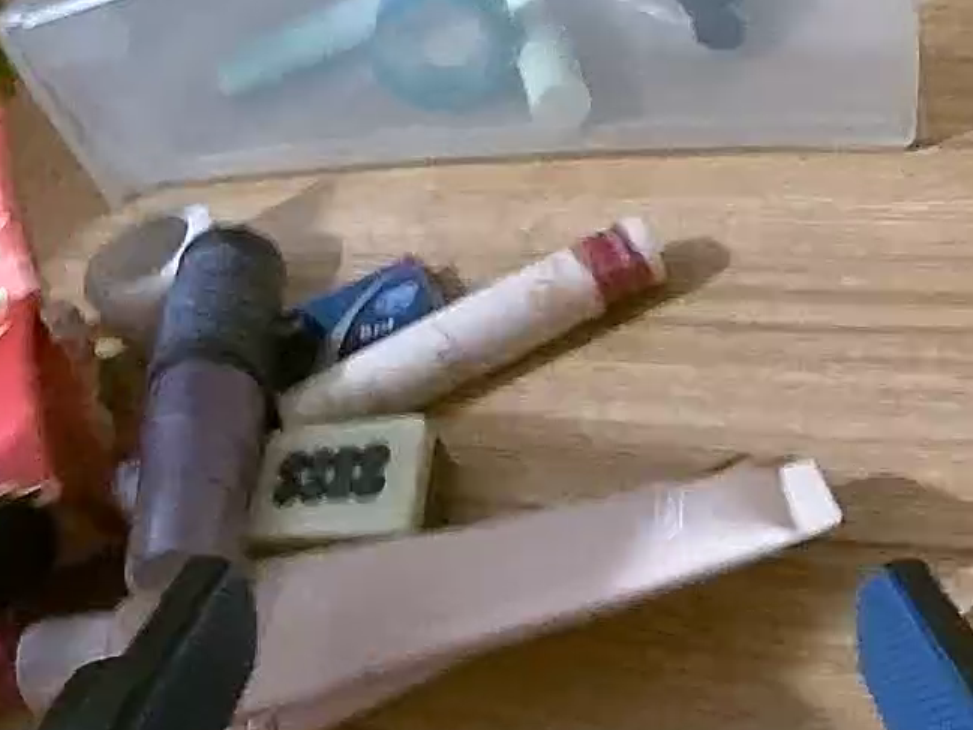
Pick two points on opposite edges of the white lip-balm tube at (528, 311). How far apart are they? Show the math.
Actual span ≈ 8.1 cm
Edges: (297, 424), (661, 247)
Apparent span = √((661 − 297)² + (424 − 247)²) = 405 px
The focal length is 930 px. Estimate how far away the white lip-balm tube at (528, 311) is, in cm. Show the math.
Depth = focal length × actual span / apparent span = 930 × 8.1 / 405 = 18.6 cm
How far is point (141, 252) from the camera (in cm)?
21.9
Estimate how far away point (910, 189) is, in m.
0.196
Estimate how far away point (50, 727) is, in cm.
7.3
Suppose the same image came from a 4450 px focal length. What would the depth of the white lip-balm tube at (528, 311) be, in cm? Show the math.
Depth = focal length × actual span / apparent span = 4450 × 8.1 / 405 = 89.0 cm
